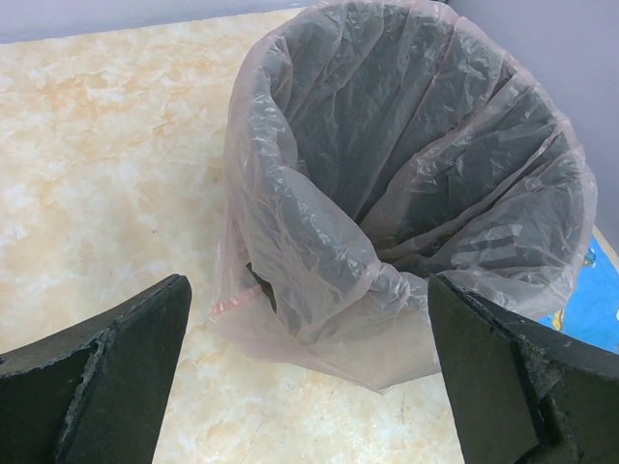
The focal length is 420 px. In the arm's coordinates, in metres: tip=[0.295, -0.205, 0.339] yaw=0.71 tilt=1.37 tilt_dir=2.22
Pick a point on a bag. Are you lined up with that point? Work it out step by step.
Bag: pixel (407, 174)
Spot straight below the gripper: (220, 396)
Error right in the image ≈ 0.141 m
Error up in the image ≈ 0.182 m
Image right, in the arm's axes = (cos(yaw), sin(yaw)) = (cos(0.71), sin(0.71)) = (0.758, 0.652)
Image up, in the arm's axes = (-sin(yaw), cos(yaw)) = (-0.652, 0.758)
Move = error right * image right + error up * image up = 0.141 * (0.758, 0.652) + 0.182 * (-0.652, 0.758) = (-0.012, 0.230) m
Target = tip + move = (0.295, -0.205) + (-0.012, 0.230) = (0.283, 0.025) m
Length of the move = sqrt((-0.012)^2 + 0.230^2) = 0.230 m
Lined up (within 0.02 m)? 0.230 >= 0.02, so no
